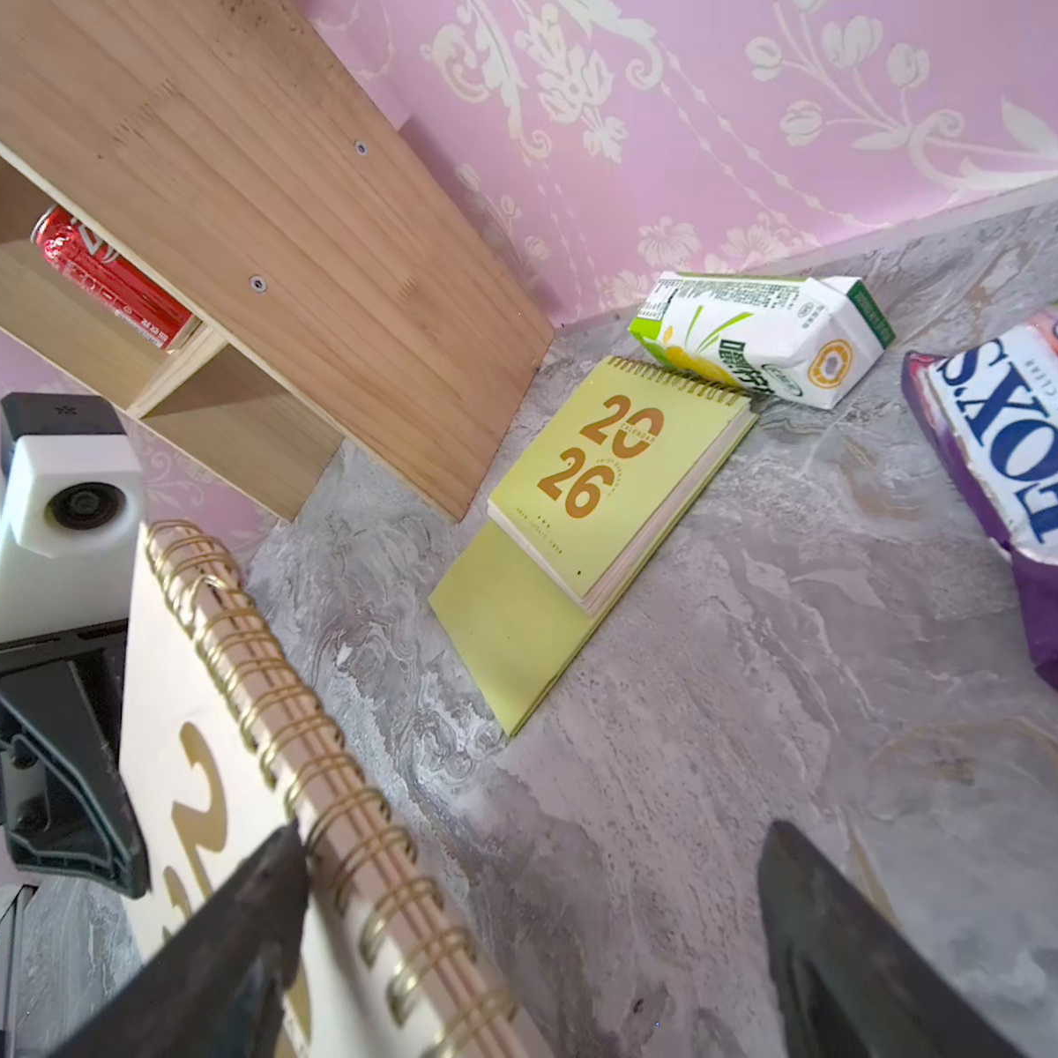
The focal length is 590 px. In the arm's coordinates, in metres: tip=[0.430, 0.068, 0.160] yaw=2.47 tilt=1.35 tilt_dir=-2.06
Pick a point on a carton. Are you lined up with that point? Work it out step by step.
Carton: at (769, 340)
Going straight down, the gripper lands at: (840, 1022)
Offset right in the image ≈ 0.070 m (measured parallel to the ground, though from here the point appears left of the landing spot)
Offset up in the image ≈ 0.224 m
Image right, in the arm's axes = (cos(yaw), sin(yaw)) = (cos(2.47), sin(2.47)) = (-0.783, 0.622)
Image up, in the arm's axes = (-sin(yaw), cos(yaw)) = (-0.622, -0.783)
Move = offset right × image right + offset up × image up = 0.070 × (-0.783, 0.622) + 0.224 × (-0.622, -0.783) = (-0.194, -0.132) m
Target = tip + move = (0.430, 0.068) + (-0.194, -0.132) = (0.236, -0.064) m
Length of the move = √((-0.194)² + (-0.132)²) = 0.235 m
Lined up (within 0.02 m)? 0.235 ≥ 0.02, so no
